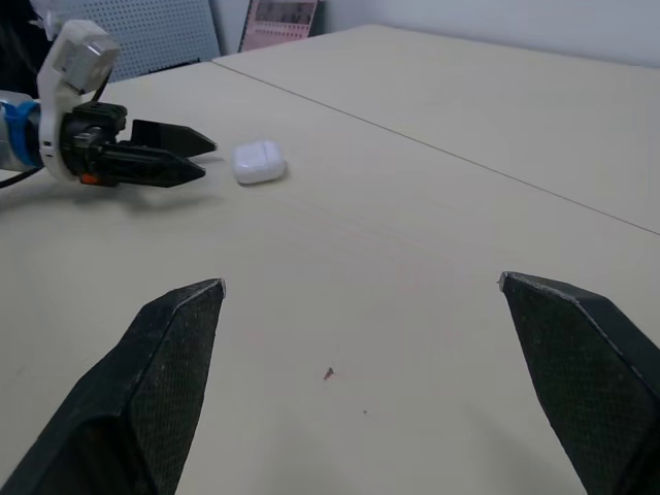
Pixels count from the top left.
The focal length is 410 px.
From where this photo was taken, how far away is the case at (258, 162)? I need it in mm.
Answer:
roughly 344 mm
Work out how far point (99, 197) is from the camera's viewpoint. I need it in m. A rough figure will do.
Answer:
roughly 0.34 m
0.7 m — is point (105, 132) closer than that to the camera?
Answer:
yes
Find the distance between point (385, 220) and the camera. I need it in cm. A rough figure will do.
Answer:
roughly 28 cm
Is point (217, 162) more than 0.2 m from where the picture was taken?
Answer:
yes
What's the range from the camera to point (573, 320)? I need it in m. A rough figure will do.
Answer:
roughly 0.07 m
